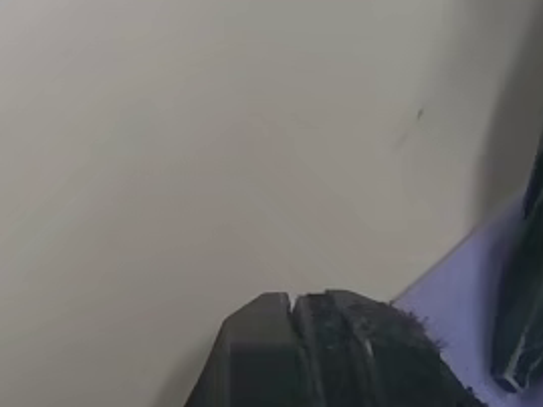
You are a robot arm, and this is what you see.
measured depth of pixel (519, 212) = 12 cm.
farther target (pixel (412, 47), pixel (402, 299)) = Pixel (412, 47).
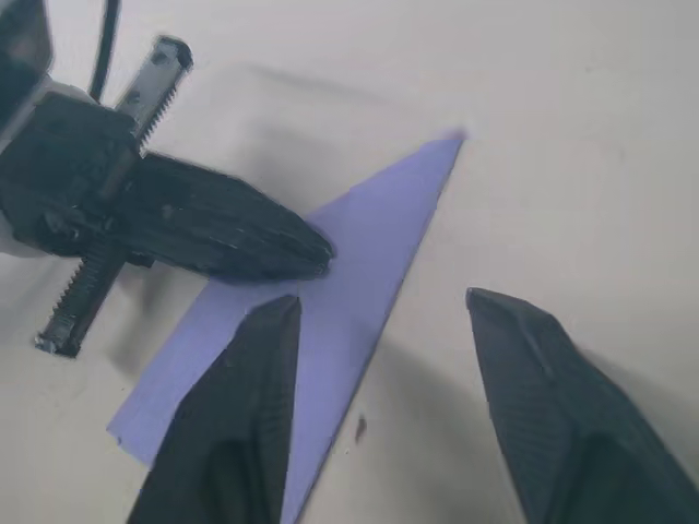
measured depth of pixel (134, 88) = 15 cm.
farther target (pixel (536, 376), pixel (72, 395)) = Pixel (72, 395).
